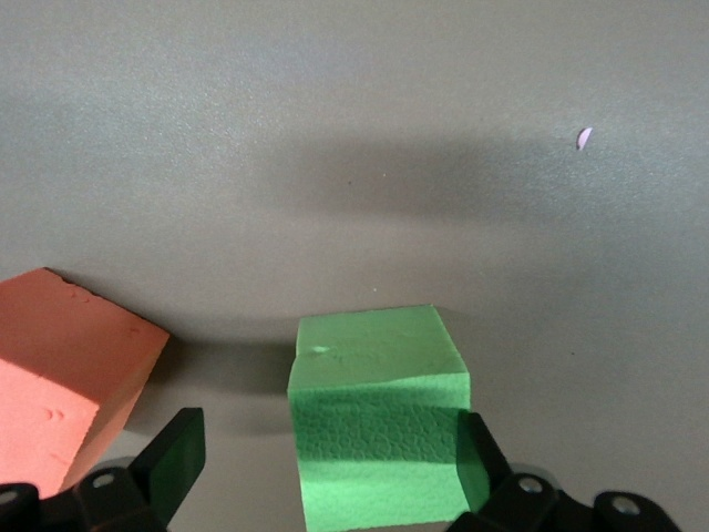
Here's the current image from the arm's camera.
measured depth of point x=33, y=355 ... 14.2cm
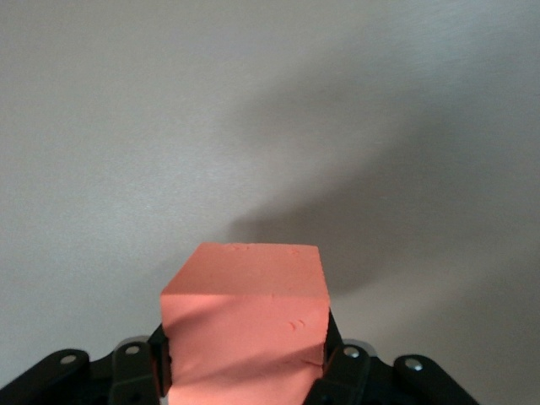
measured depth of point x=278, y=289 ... 12.1cm
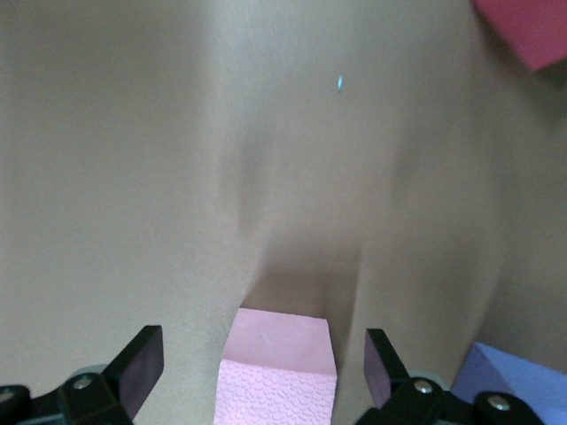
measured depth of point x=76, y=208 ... 22.4cm
